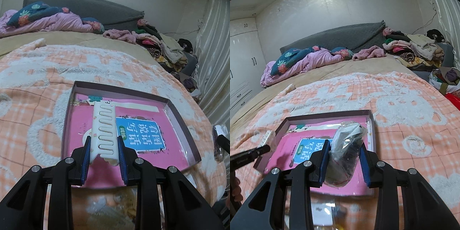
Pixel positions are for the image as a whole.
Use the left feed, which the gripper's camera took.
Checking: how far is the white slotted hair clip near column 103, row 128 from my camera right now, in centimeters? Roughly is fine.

approx. 12cm

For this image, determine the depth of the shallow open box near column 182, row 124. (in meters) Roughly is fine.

approx. 0.29m

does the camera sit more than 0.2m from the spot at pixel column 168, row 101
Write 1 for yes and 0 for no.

1

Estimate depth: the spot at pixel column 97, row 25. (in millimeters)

approx. 1030mm

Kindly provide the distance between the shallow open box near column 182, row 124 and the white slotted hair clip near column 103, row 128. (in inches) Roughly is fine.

approx. 11in

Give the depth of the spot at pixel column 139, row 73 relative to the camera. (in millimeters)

approx. 523mm

